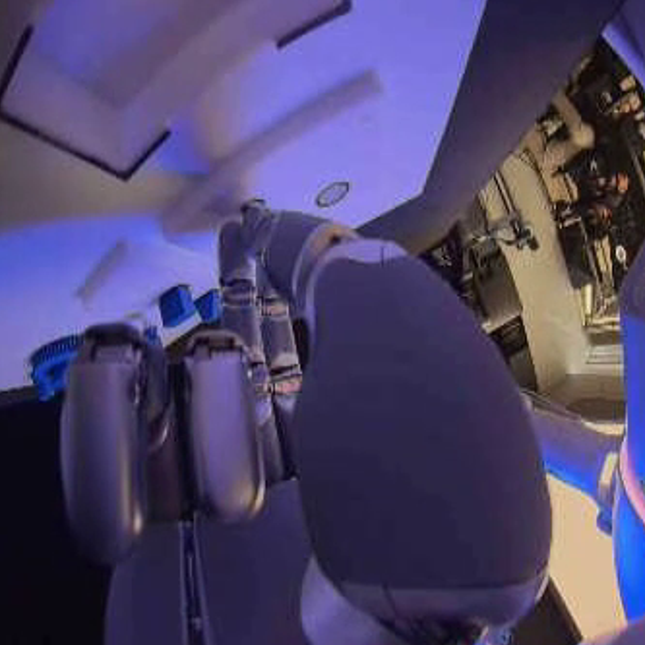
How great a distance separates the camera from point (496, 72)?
10.1 cm

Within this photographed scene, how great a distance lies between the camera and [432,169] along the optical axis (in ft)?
0.64

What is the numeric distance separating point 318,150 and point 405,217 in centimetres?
21.4

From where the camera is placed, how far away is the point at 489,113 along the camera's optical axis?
0.14 meters

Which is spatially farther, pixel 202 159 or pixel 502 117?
pixel 502 117

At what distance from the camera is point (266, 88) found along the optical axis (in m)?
0.07

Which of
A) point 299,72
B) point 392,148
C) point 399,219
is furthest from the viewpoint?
point 399,219

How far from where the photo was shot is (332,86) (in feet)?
0.27

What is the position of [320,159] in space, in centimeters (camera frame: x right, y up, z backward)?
(-0.1, 6.4, -11.8)

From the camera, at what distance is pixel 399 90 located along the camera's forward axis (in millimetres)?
97

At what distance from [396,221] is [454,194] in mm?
87

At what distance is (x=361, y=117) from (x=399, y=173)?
8.4cm

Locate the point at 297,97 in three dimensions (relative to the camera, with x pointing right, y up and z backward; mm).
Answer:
(-9, 64, -80)

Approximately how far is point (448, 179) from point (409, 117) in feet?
0.48

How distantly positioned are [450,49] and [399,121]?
0.04 metres

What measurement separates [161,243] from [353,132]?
0.10m

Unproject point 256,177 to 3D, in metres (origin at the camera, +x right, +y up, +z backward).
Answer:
(-0.029, 0.052, -0.107)

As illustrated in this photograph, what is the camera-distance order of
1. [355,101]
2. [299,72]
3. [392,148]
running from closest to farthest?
[299,72]
[355,101]
[392,148]

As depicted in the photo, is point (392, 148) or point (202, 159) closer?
point (202, 159)

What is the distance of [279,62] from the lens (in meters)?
0.06

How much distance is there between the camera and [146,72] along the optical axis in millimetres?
37

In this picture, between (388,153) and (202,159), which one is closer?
(202,159)

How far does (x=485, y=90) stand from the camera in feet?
0.37
